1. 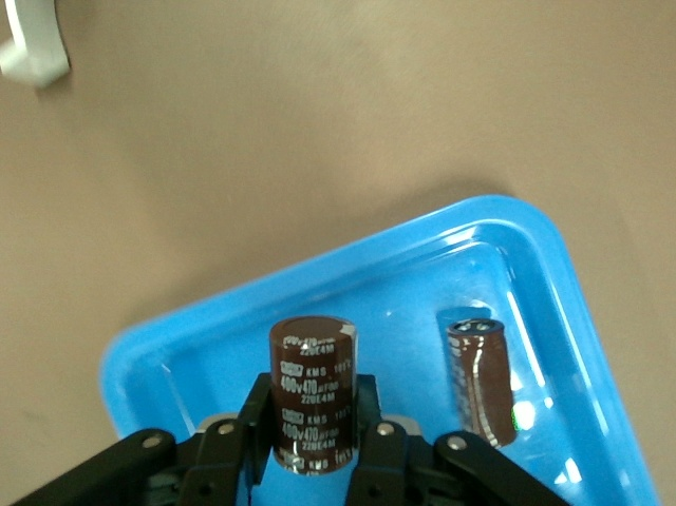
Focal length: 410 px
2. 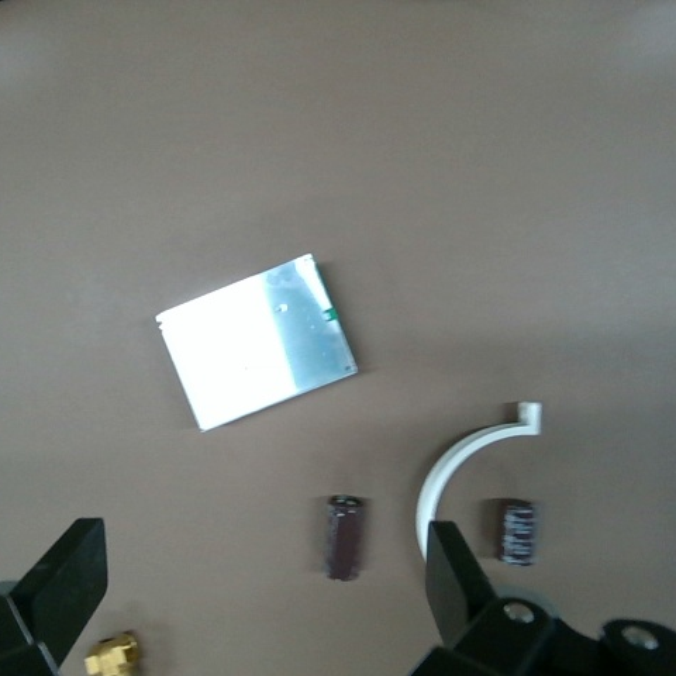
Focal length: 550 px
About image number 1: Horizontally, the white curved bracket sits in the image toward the left.
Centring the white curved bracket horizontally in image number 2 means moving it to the left.
